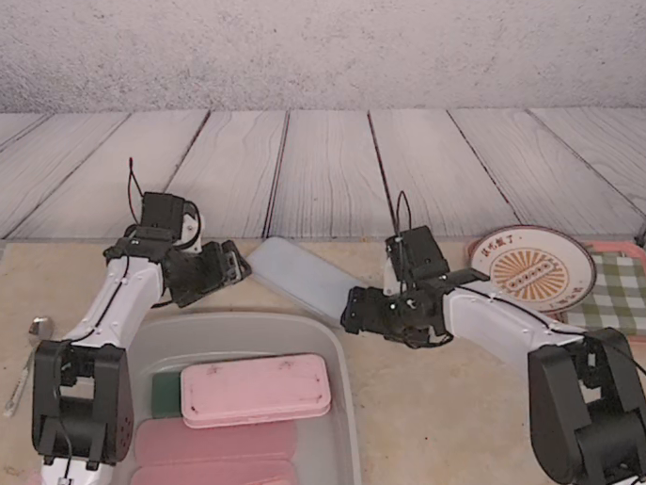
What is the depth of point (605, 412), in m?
0.640
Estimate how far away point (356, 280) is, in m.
1.173
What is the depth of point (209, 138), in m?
1.116
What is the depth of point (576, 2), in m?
0.950
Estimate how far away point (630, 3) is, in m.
0.952
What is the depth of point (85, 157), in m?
1.143
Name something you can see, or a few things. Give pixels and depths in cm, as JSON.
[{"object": "green checkered cloth", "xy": [625, 294], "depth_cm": 114.3}]
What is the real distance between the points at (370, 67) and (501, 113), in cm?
22.1
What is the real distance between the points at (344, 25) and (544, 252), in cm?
51.3
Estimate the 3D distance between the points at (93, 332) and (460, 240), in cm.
73.3
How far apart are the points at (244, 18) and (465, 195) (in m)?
0.481
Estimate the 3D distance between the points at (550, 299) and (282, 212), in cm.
46.0
